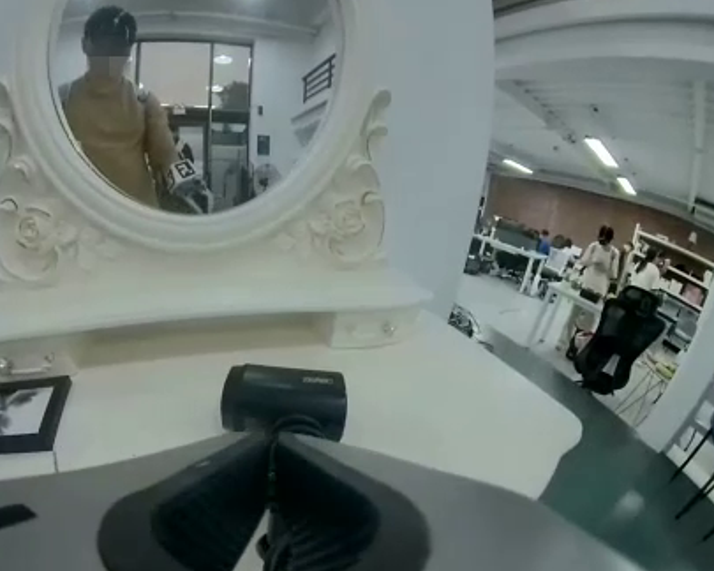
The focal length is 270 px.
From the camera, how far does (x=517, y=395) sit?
372 millimetres

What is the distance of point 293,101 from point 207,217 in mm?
240

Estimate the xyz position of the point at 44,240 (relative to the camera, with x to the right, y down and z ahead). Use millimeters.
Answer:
(-418, -74, 205)

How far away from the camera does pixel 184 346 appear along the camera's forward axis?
0.330m

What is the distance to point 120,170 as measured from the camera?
0.273m

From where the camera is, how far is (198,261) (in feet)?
1.160

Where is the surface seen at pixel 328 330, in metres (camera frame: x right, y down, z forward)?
(-0.041, 0.068, 0.402)

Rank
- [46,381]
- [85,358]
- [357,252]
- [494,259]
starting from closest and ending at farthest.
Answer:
1. [46,381]
2. [85,358]
3. [357,252]
4. [494,259]

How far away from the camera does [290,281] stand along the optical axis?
0.420m

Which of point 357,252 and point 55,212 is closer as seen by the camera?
point 55,212

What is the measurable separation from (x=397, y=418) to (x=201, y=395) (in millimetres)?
236

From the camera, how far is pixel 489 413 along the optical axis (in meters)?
0.332

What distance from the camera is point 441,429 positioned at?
29.8 centimetres

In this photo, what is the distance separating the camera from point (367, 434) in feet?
0.895

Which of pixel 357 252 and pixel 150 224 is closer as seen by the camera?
pixel 150 224

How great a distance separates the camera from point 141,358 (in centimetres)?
28.2

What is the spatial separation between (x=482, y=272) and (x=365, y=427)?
549.0 cm

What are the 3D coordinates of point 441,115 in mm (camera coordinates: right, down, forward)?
(188, -344, 516)

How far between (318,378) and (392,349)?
0.698 feet

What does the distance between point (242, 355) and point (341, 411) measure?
7.63 inches

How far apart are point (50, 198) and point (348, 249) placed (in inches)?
19.08

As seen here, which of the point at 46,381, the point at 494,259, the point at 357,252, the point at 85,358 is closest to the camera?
the point at 46,381
